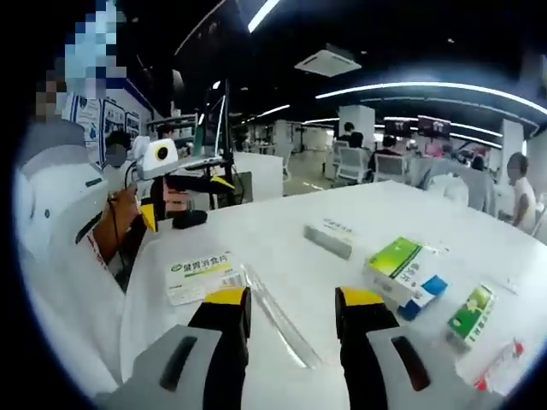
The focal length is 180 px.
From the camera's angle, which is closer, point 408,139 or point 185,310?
point 185,310

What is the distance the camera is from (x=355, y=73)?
298.4 centimetres

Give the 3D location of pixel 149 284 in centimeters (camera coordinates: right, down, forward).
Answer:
(-23.6, 12.7, 21.5)

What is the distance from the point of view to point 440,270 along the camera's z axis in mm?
199

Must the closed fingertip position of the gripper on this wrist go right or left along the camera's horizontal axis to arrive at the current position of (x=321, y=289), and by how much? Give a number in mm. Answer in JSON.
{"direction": "right", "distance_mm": 34}

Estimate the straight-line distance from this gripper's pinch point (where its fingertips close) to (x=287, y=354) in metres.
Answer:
0.102

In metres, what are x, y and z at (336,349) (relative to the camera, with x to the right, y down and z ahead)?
(0.050, 0.155, 0.149)

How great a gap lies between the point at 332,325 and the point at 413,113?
5448 millimetres

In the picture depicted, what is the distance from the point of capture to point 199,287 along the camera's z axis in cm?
19.7

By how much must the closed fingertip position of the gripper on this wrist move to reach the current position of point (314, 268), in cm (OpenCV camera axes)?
(2.9, 4.5, 16.1)

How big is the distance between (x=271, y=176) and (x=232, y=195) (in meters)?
1.254

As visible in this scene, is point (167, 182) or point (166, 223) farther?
point (166, 223)

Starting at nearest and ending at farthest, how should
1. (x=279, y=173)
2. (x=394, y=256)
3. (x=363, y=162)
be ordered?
(x=394, y=256)
(x=279, y=173)
(x=363, y=162)

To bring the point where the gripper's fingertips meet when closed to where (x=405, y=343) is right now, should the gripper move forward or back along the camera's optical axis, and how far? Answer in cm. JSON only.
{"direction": "back", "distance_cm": 8.5}

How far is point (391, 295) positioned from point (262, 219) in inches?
14.07

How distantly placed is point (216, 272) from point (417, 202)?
737 mm

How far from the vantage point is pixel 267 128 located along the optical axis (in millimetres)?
4977

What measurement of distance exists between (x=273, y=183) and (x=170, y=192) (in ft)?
6.105

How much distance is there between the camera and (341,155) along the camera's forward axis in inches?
111.56

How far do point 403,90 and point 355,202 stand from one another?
15.654 feet

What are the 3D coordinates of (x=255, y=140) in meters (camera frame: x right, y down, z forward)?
(-1.040, -1.993, 5.029)

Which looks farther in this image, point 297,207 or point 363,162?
point 363,162

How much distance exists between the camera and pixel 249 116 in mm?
4822

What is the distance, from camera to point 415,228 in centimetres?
41.0

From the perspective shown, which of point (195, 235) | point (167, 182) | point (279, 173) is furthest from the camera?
point (279, 173)

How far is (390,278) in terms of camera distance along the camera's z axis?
176mm

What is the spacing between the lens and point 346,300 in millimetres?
87
